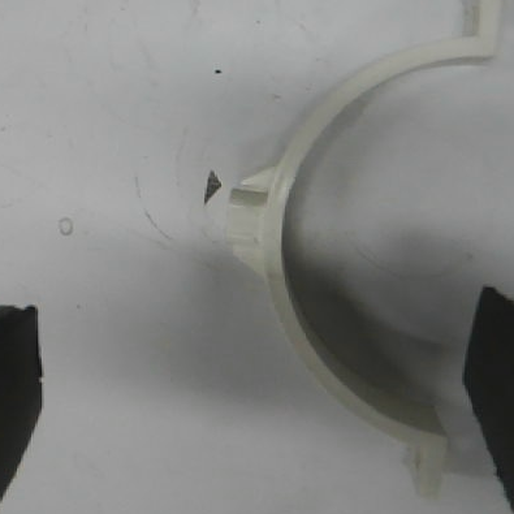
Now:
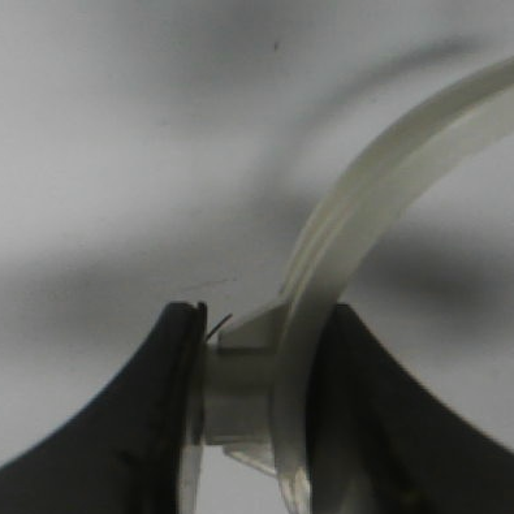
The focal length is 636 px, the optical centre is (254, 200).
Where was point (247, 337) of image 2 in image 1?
moved
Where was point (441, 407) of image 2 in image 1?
on the gripper
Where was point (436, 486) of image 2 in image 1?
on the gripper
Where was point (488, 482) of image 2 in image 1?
on the gripper
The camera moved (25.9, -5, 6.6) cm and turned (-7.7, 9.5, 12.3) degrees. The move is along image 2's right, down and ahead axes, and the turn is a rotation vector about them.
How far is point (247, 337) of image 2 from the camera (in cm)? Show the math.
Match in image 1: it moved, so can't triangulate
Estimated depth ≈ 11.6 cm
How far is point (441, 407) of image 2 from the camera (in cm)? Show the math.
Match in image 1: it moves with the camera, so can't triangulate
Estimated depth ≈ 8.5 cm
